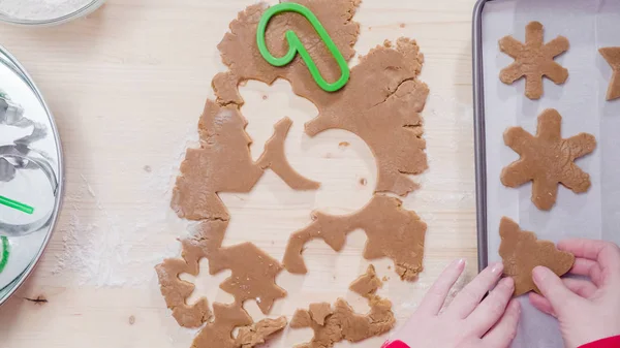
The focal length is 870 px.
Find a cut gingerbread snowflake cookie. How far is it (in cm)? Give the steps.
Location: (547, 159)
Endpoints: (532, 200), (561, 117)
Size in pixels = sqrt((561 - 532)**2 + (200 - 117)**2) = 88 px
Real size ~ 6.9 cm
Distance = focal length * real size / size in pixels = 870 * 6.9 / 88 = 68.2 cm
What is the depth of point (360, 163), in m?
0.703
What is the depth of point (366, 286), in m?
0.691
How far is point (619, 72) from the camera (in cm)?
68.0
